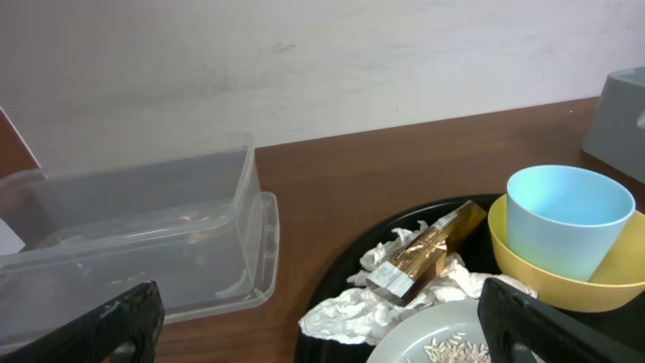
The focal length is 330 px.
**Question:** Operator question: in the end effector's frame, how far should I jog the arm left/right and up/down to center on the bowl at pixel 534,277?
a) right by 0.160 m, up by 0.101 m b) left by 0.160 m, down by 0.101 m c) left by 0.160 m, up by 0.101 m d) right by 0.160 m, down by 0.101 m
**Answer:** d)

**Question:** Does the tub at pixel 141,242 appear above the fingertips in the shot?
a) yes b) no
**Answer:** a)

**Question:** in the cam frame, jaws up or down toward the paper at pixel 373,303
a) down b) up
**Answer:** a)

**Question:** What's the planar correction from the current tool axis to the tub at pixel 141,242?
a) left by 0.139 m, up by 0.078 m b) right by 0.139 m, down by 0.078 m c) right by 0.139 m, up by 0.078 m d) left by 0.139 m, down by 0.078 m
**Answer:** d)

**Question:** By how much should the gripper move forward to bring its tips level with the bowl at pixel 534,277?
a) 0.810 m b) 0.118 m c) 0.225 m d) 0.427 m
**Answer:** b)

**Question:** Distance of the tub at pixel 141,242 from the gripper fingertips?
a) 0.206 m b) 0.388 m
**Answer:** a)

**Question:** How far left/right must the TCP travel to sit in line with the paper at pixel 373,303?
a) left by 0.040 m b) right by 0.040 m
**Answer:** b)

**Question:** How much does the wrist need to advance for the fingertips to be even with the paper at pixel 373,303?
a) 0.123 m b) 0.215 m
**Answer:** a)

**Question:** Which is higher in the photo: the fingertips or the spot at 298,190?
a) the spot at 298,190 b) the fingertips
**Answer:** a)

